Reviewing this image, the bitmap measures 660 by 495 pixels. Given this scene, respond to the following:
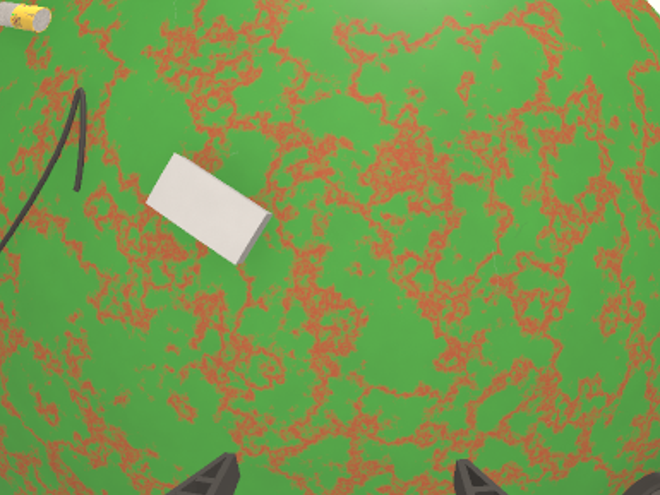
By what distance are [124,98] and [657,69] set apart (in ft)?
1.317

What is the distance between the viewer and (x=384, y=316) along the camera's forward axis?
236 millimetres

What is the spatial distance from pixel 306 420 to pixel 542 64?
28.9 centimetres

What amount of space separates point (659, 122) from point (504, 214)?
0.540ft

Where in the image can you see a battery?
[28, 19]

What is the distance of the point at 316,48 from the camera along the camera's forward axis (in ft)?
0.758

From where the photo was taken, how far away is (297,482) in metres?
0.243

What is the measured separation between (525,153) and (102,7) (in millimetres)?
327

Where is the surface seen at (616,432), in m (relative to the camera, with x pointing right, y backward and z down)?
(0.227, -0.232, 0.146)

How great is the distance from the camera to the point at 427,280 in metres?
0.234

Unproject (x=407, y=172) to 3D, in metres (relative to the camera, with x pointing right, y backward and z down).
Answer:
(0.045, -0.232, -0.046)

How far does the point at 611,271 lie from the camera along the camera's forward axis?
0.750ft

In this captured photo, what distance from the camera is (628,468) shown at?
23.3cm

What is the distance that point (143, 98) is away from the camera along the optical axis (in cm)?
23.6

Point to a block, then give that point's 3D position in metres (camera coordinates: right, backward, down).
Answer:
[208,209], at (-0.069, -0.219, -0.022)

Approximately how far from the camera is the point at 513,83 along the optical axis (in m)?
0.227
